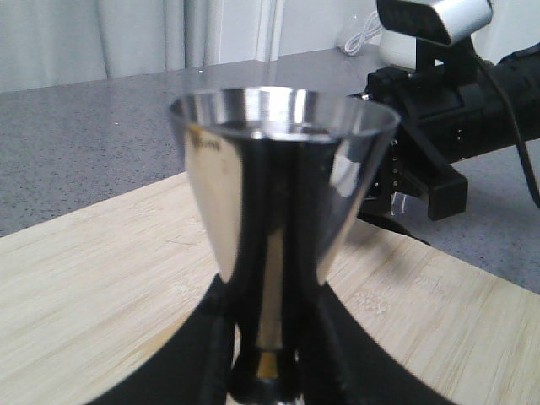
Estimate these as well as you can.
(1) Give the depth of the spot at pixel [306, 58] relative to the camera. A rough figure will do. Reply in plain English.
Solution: That's 0.97 m.
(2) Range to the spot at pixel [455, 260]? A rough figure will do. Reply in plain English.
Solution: I'd say 0.29 m.
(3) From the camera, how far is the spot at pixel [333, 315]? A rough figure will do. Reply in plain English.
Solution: That's 0.09 m.
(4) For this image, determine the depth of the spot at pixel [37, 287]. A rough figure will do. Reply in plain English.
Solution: Somewhere near 0.22 m.
